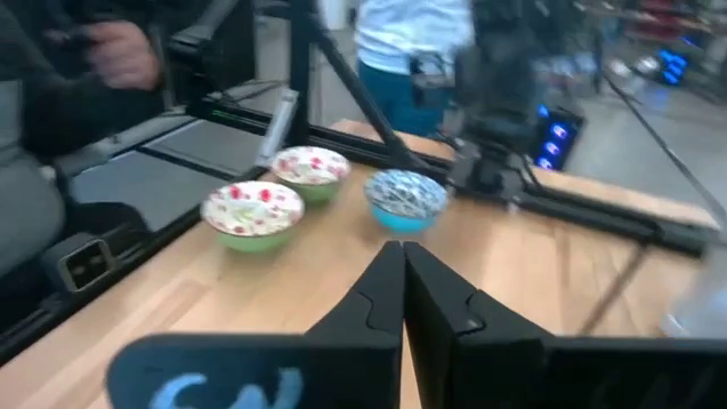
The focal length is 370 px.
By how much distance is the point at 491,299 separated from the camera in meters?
0.072

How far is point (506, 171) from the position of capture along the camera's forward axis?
0.620 m

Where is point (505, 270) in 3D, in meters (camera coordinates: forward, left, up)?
(0.501, -0.188, -0.087)

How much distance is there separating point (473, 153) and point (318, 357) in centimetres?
64.7

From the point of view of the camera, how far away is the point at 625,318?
449 millimetres

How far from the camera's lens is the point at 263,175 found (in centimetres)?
65.4

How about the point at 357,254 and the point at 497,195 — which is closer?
the point at 357,254

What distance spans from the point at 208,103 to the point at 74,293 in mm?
555

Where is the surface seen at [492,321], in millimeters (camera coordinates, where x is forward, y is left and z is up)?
(64, -22, -20)

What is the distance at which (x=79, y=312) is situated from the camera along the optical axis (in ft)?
1.208

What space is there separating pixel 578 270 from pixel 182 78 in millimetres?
818

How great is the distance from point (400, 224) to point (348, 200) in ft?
0.383

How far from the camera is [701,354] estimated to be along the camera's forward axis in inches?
1.43

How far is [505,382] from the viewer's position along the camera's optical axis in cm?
4.6

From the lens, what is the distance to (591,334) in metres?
0.421

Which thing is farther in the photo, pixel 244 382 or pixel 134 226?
pixel 134 226

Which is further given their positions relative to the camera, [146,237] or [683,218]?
[683,218]

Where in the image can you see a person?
(66, 102)
